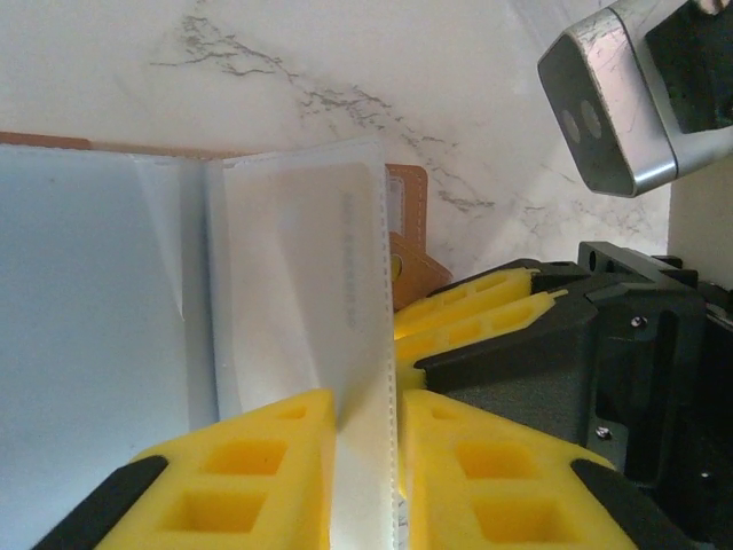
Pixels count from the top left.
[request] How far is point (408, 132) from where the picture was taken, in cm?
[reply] 15.6 centimeters
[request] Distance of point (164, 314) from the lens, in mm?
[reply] 117 millimeters
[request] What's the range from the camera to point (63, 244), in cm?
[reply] 10.3 centimeters
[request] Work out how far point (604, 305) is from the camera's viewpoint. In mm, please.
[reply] 91 millimeters
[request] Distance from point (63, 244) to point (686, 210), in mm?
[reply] 164 millimeters
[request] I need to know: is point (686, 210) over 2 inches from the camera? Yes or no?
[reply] yes
